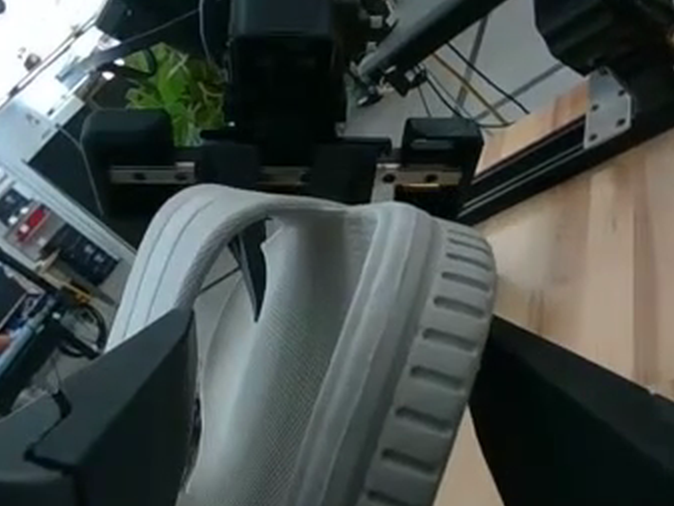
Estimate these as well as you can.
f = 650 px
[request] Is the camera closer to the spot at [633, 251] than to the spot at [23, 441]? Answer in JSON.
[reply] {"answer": false}
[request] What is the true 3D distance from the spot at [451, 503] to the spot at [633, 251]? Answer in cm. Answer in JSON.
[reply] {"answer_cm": 26.5}
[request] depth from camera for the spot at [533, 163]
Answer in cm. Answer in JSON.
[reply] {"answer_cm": 76.4}
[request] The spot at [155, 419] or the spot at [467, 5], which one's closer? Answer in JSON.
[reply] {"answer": "spot at [155, 419]"}
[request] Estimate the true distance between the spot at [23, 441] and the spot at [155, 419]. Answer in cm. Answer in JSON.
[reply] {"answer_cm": 2.0}
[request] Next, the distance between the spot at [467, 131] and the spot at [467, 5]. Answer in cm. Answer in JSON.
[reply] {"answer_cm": 75.4}
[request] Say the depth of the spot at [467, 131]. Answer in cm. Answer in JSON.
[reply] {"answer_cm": 30.7}
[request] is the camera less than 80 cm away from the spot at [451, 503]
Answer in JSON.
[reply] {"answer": true}
